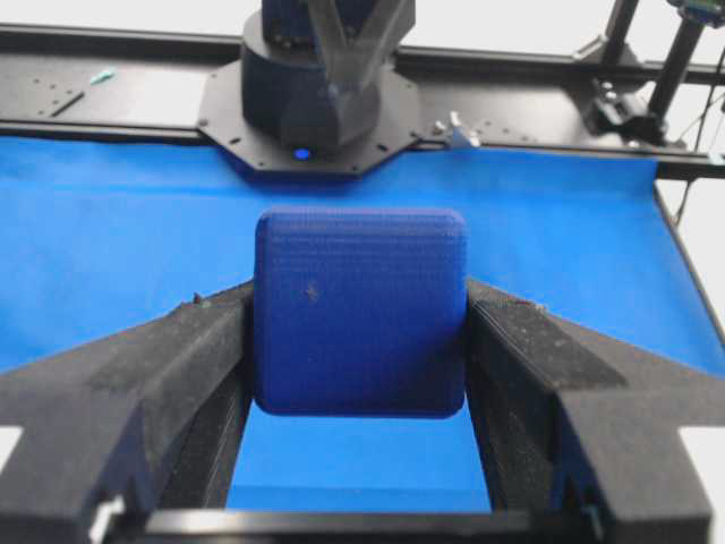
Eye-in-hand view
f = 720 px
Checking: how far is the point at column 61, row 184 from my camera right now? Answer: Maybe 0.596 m.
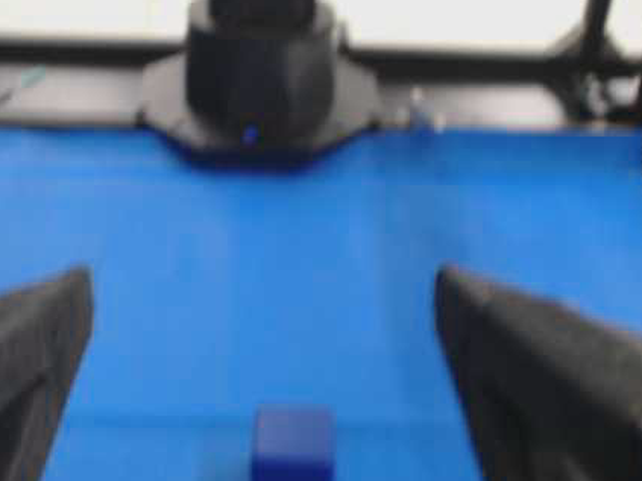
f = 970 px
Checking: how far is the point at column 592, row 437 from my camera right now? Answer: Maybe 0.103 m.
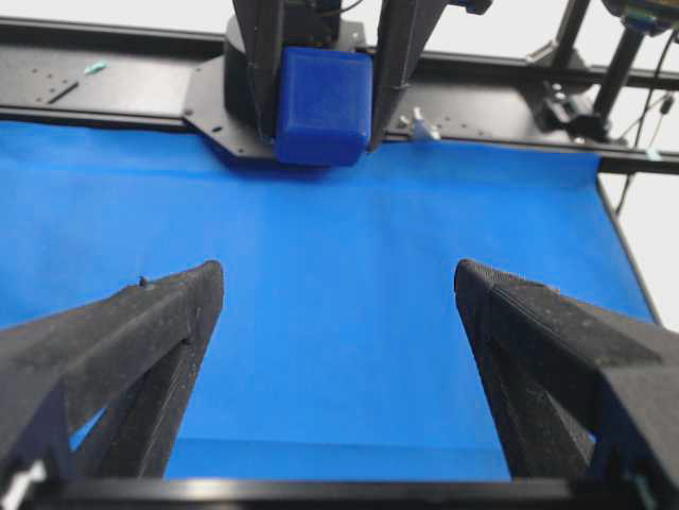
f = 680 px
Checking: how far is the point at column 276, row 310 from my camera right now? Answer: Maybe 0.521 m.
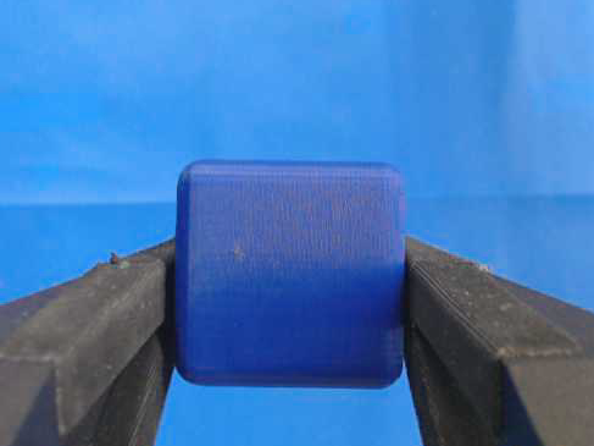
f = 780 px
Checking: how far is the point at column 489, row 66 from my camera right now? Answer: Maybe 0.406 m.
